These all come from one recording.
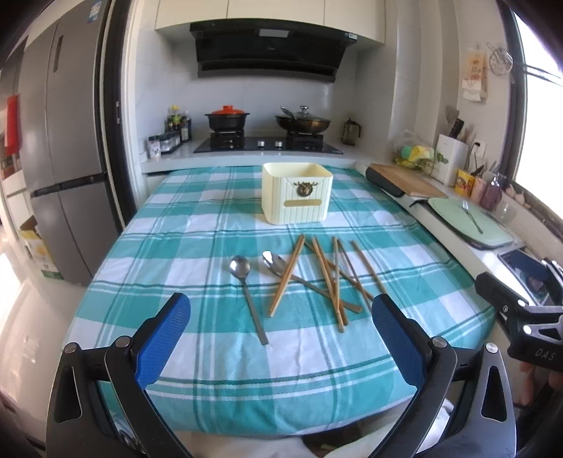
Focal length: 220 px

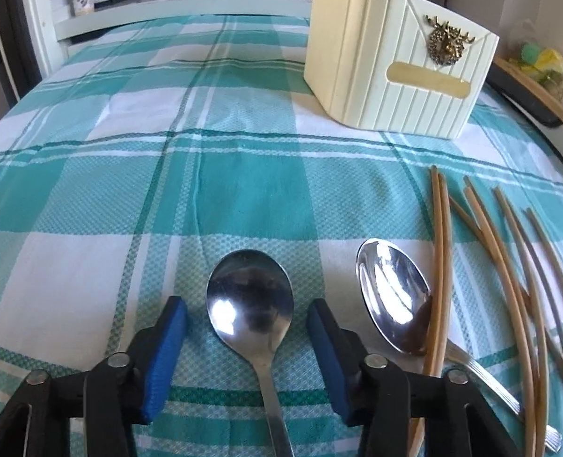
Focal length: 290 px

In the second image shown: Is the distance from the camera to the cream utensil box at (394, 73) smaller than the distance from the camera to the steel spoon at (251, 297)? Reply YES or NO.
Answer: NO
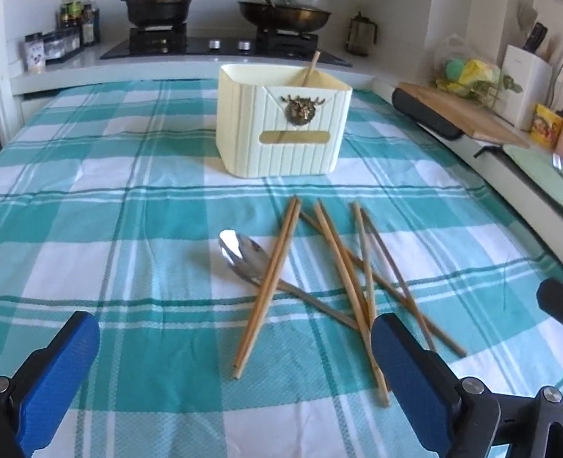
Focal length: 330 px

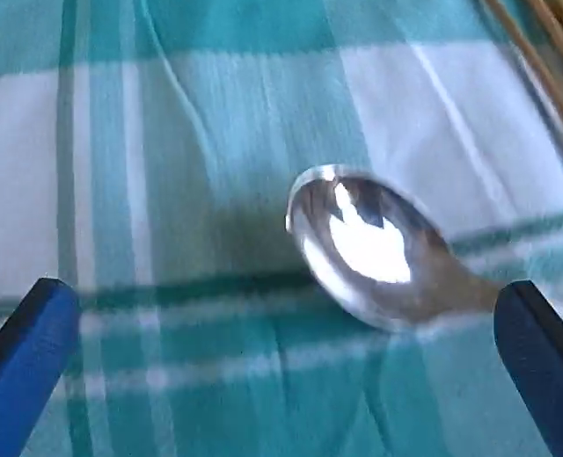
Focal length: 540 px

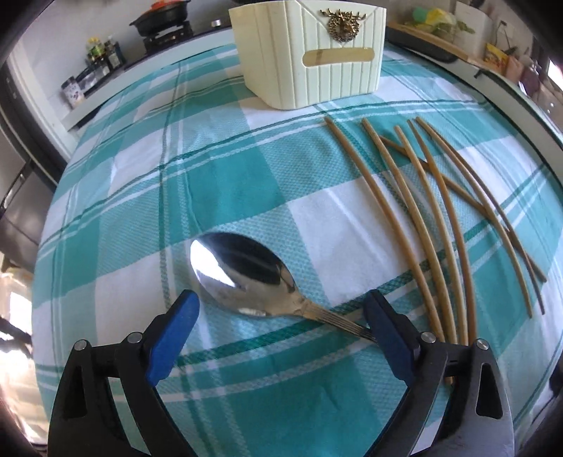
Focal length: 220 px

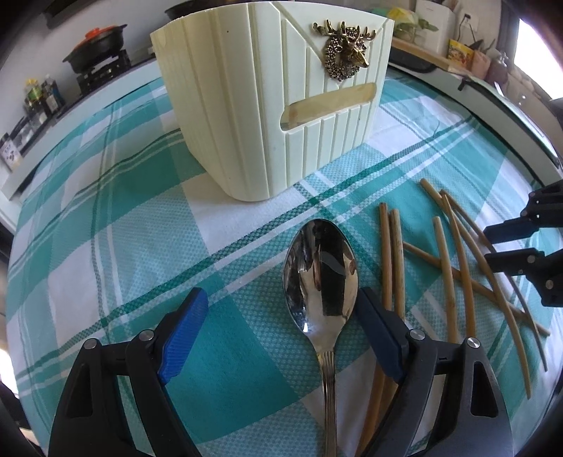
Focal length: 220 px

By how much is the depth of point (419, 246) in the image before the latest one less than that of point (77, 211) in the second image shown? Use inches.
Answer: 0.9
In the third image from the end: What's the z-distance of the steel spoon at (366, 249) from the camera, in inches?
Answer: 5.8
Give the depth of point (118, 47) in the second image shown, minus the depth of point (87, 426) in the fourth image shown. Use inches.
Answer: 9.1
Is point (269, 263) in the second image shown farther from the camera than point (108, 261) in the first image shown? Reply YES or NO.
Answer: NO
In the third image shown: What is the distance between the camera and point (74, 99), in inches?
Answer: 23.6
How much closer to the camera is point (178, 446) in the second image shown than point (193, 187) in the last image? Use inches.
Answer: 3.2
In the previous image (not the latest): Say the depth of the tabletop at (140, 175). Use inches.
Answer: 7.3
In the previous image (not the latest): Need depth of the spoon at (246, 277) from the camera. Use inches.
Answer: 4.6
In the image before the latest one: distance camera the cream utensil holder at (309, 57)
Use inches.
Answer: 6.2
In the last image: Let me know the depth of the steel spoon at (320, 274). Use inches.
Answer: 4.0
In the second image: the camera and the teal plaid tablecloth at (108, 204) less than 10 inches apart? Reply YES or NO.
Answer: YES
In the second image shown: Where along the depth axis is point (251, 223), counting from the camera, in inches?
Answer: 6.0
